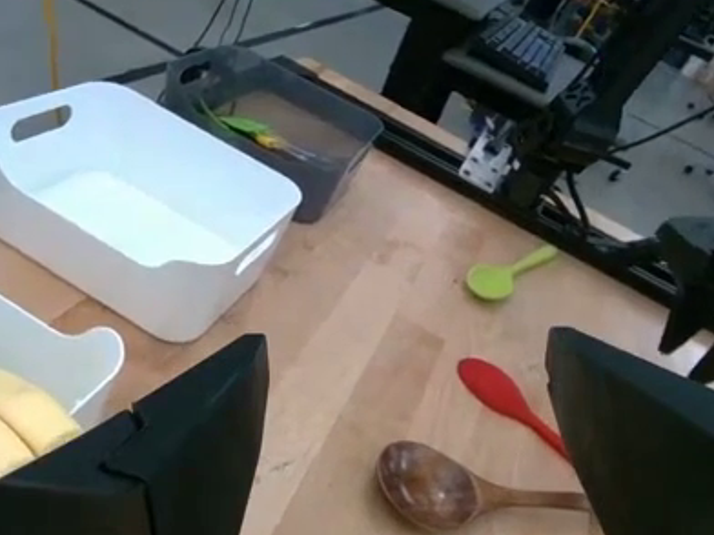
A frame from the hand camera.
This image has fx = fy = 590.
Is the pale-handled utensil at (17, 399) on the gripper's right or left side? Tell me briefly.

My answer: left.

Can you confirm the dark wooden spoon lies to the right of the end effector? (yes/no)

Yes.

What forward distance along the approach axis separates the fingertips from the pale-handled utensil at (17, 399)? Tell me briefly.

0.100 m.

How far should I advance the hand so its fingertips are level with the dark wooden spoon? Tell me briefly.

0.185 m or so.

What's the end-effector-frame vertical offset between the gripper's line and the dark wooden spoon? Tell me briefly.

About 0.201 m down.

